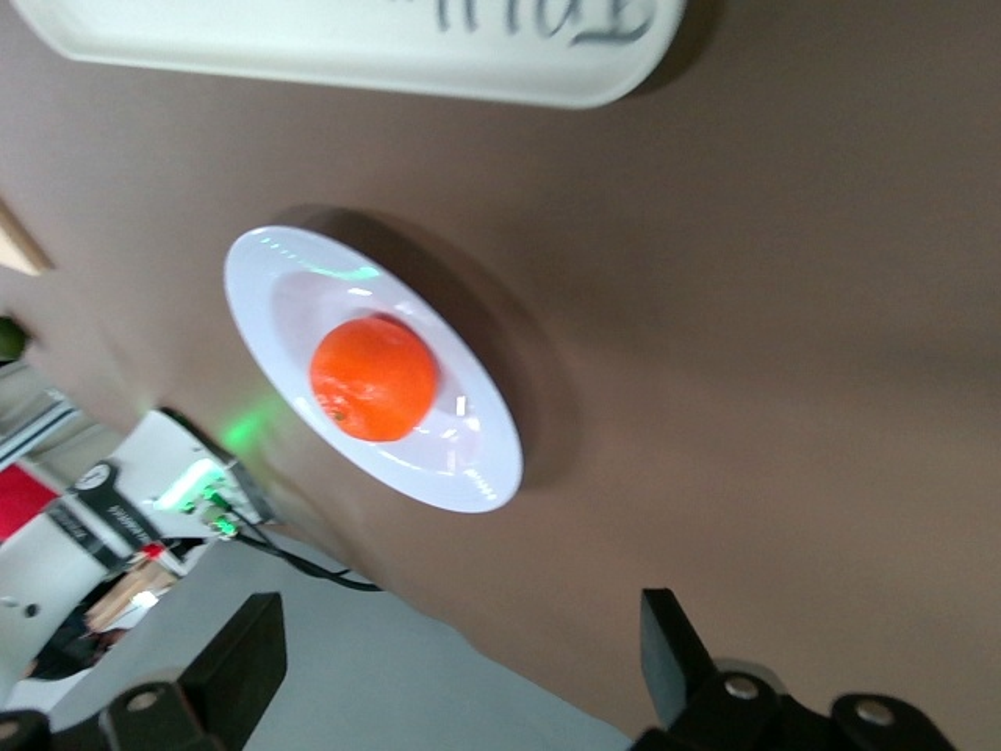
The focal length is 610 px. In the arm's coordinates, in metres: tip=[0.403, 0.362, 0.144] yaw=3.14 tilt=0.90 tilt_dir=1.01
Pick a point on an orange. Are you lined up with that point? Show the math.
Orange: pixel (373, 371)
Spot straight below the gripper: (673, 300)
Offset right in the image ≈ -0.136 m
Offset up in the image ≈ -0.079 m
Image right, in the arm's axes = (cos(yaw), sin(yaw)) = (cos(3.14), sin(3.14)) = (-1.000, 0.002)
Image up, in the arm's axes = (-sin(yaw), cos(yaw)) = (-0.002, -1.000)
Move = offset right * image right + offset up * image up = -0.136 * (-1.000, 0.002) + (-0.079) * (-0.002, -1.000) = (0.136, 0.079) m
Goal = tip + move = (0.403, 0.362) + (0.136, 0.079) = (0.539, 0.441) m
Length of the move = sqrt(0.136^2 + 0.079^2) = 0.157 m
Lined up (within 0.02 m)? 0.157 >= 0.02, so no
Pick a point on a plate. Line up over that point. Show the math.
Plate: pixel (297, 282)
Spot straight below the gripper: (673, 300)
Offset right in the image ≈ -0.206 m
Offset up in the image ≈ -0.062 m (measured parallel to the ground, though from here the point appears above the landing spot)
Image right, in the arm's axes = (cos(yaw), sin(yaw)) = (cos(3.14), sin(3.14)) = (-1.000, 0.002)
Image up, in the arm's axes = (-sin(yaw), cos(yaw)) = (-0.002, -1.000)
Move = offset right * image right + offset up * image up = -0.206 * (-1.000, 0.002) + (-0.062) * (-0.002, -1.000) = (0.206, 0.062) m
Goal = tip + move = (0.403, 0.362) + (0.206, 0.062) = (0.609, 0.424) m
Length of the move = sqrt(0.206^2 + 0.062^2) = 0.215 m
Lined up to begin with (within 0.02 m)? 0.215 >= 0.02, so no
